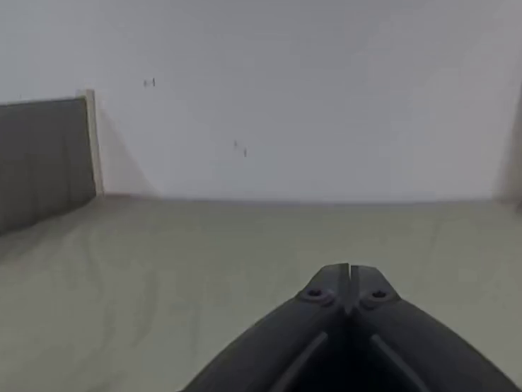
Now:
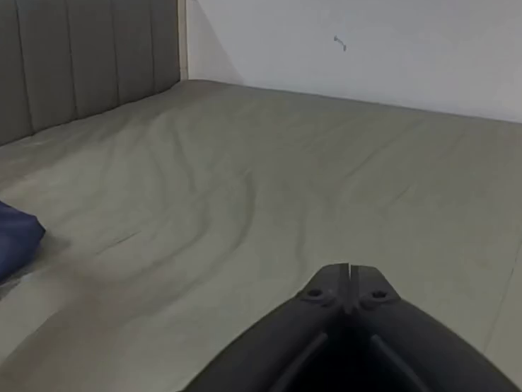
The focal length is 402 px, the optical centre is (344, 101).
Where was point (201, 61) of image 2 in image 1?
[114, 175]
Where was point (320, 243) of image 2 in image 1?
[214, 335]
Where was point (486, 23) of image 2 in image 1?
[374, 112]
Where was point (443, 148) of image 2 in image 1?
[340, 237]
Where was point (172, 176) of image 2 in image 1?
[84, 285]
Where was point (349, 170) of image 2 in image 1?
[247, 267]
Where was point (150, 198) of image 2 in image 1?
[64, 305]
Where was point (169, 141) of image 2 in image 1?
[82, 253]
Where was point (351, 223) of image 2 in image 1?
[244, 316]
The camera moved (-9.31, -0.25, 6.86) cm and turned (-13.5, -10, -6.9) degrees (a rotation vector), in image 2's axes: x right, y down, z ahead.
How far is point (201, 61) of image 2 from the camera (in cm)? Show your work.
In image 1: (114, 175)
Lens distortion: too large to triangulate
Depth: about 141.4 cm
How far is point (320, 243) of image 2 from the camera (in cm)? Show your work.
In image 1: (214, 335)
Lens distortion: too large to triangulate
Depth: about 53.9 cm
